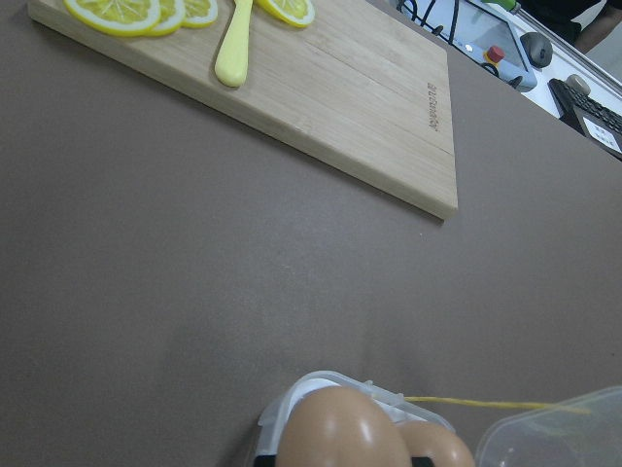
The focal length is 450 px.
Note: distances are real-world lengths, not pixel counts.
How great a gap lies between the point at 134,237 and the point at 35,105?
0.315 ft

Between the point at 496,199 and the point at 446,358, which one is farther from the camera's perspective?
the point at 496,199

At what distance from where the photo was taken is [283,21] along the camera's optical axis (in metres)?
0.380

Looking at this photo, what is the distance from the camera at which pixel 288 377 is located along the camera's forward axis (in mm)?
241

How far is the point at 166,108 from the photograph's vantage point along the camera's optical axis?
0.295 meters

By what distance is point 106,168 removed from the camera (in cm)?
25.2

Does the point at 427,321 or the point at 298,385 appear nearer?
the point at 298,385

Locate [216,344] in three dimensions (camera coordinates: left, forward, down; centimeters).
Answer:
(4.9, 23.1, 5.5)

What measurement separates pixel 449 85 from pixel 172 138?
1.132 ft

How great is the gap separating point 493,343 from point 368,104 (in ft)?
0.697

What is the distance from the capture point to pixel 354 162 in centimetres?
33.8

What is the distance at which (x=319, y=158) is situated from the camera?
337 millimetres

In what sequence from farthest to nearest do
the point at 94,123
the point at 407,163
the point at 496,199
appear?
the point at 496,199
the point at 407,163
the point at 94,123

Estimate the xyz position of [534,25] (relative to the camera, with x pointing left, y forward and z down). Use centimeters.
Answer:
(-54.8, 110.8, -51.8)

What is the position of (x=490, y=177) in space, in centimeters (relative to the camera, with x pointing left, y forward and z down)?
(-17.7, 44.7, -5.8)

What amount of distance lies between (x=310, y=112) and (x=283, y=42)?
7.3 centimetres

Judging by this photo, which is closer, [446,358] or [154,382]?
[154,382]

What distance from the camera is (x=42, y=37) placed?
277mm

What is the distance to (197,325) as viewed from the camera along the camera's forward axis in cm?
23.2

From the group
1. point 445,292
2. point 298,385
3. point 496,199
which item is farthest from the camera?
point 496,199

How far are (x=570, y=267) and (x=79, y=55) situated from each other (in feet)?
1.465

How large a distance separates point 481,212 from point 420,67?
0.163 m

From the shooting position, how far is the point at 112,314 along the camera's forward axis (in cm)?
21.5
